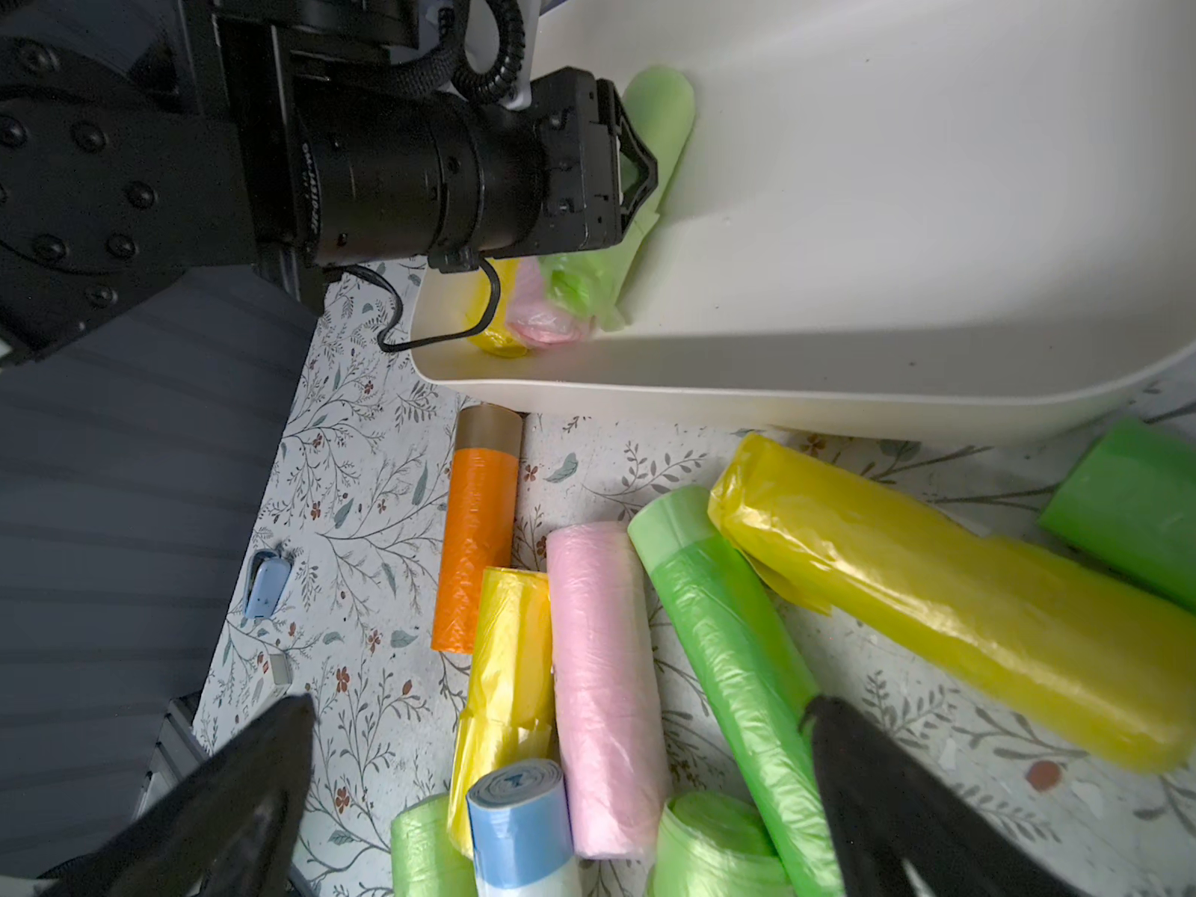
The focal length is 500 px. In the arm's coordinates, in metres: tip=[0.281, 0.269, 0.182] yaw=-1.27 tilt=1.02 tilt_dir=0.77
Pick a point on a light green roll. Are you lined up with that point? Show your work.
Light green roll: at (431, 867)
Where the gripper would land if lowered straight down: (769, 701)
Gap right in the image ≈ -0.179 m
Gap up in the image ≈ -0.078 m
Image right, in the arm's axes = (cos(yaw), sin(yaw)) = (cos(-1.27), sin(-1.27)) = (0.296, -0.955)
Image up, in the arm's axes = (-sin(yaw), cos(yaw)) = (0.955, 0.296)
Move = gap right * image right + gap up * image up = -0.179 * (0.296, -0.955) + (-0.078) * (0.955, 0.296) = (-0.127, 0.148) m
New position = tip + move = (0.281, 0.269) + (-0.127, 0.148) = (0.154, 0.417) m
Distance to move = sqrt((-0.127)^2 + 0.148^2) = 0.195 m
Lined up (within 0.02 m)? 0.195 >= 0.02, so no
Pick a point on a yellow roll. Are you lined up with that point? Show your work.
Yellow roll: at (1079, 649)
Where the gripper would land if lowered straight down: (769, 701)
Gap right in the image ≈ 0.091 m
Gap up in the image ≈ 0.016 m
Image right, in the arm's axes = (cos(yaw), sin(yaw)) = (cos(-1.27), sin(-1.27)) = (0.296, -0.955)
Image up, in the arm's axes = (-sin(yaw), cos(yaw)) = (0.955, 0.296)
Move = gap right * image right + gap up * image up = 0.091 * (0.296, -0.955) + 0.016 * (0.955, 0.296) = (0.042, -0.082) m
New position = tip + move = (0.281, 0.269) + (0.042, -0.082) = (0.323, 0.187) m
Distance to move = sqrt(0.042^2 + (-0.082)^2) = 0.092 m
Lined up (within 0.02 m)? 0.092 >= 0.02, so no
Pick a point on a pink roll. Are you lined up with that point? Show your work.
Pink roll: at (605, 683)
Where the gripper would land if lowered straight down: (769, 701)
Gap right in the image ≈ -0.070 m
Gap up in the image ≈ 0.004 m
Image right, in the arm's axes = (cos(yaw), sin(yaw)) = (cos(-1.27), sin(-1.27)) = (0.296, -0.955)
Image up, in the arm's axes = (-sin(yaw), cos(yaw)) = (0.955, 0.296)
Move = gap right * image right + gap up * image up = -0.070 * (0.296, -0.955) + 0.004 * (0.955, 0.296) = (-0.017, 0.068) m
New position = tip + move = (0.281, 0.269) + (-0.017, 0.068) = (0.264, 0.337) m
Distance to move = sqrt((-0.017)^2 + 0.068^2) = 0.070 m
Lined up (within 0.02 m)? 0.070 >= 0.02, so no
